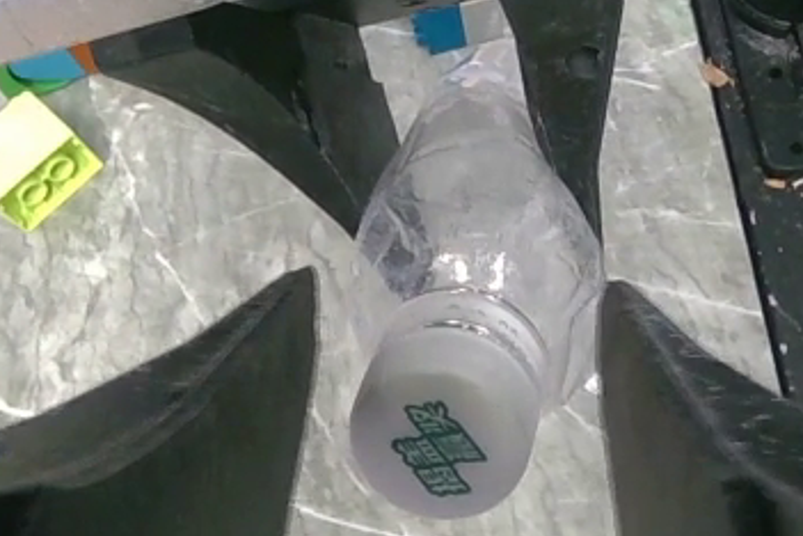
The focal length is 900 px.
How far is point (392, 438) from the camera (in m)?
0.141
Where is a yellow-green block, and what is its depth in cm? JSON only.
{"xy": [42, 163], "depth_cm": 41.1}
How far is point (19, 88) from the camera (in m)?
0.449
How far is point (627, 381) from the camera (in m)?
0.121
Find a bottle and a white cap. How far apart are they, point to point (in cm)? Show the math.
Bottle: pixel (479, 246), depth ~ 16.9 cm
White cap: pixel (447, 406), depth ~ 13.8 cm
Difference across the image ~ 2.3 cm
Depth difference = 16.9 - 13.8 = 3.1 cm
Total distance = sqrt(difference across the image**2 + depth difference**2) = sqrt(2.3**2 + 3.1**2) = 3.9 cm
